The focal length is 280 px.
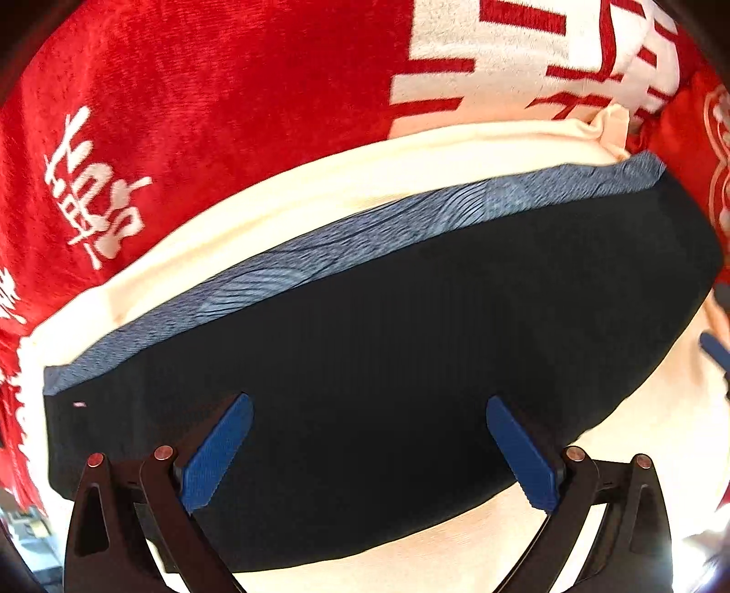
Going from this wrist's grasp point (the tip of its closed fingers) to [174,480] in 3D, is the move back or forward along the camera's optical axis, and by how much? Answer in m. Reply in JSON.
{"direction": "back", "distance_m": 0.075}

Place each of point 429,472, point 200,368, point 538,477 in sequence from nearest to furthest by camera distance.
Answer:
point 538,477 → point 429,472 → point 200,368

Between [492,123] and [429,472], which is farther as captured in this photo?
[492,123]

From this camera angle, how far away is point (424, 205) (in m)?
0.186

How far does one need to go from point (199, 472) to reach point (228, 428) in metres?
0.025

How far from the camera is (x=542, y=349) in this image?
0.490ft

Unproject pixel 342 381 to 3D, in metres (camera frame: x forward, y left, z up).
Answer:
(0.164, 0.015, -0.042)

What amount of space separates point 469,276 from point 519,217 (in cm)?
6.8

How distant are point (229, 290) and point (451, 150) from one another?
21.6cm

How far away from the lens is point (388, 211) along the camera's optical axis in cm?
18.7

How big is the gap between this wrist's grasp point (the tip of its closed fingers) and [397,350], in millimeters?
41

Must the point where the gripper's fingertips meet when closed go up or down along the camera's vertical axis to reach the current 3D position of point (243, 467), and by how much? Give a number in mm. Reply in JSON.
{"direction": "down", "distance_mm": 68}

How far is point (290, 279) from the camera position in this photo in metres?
0.190

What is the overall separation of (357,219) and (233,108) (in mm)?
123

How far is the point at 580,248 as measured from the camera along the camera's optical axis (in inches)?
6.55

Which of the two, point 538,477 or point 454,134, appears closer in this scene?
point 538,477

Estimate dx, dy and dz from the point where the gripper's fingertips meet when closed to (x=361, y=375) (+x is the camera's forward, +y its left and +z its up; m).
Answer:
(0.033, 0.004, -0.003)

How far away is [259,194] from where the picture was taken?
0.213 meters

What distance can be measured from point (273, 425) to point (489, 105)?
298mm

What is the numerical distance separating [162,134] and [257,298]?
0.148 meters

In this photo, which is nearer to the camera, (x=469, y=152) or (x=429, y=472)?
(x=429, y=472)

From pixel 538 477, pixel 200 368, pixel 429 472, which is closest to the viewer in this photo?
pixel 538 477

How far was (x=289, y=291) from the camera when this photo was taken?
190 mm

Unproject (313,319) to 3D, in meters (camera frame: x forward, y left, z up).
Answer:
(0.181, 0.036, -0.005)

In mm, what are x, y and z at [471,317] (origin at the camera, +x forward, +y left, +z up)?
(165, -63, -4)

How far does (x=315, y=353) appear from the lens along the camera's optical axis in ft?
0.569

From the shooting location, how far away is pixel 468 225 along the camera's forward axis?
0.612ft
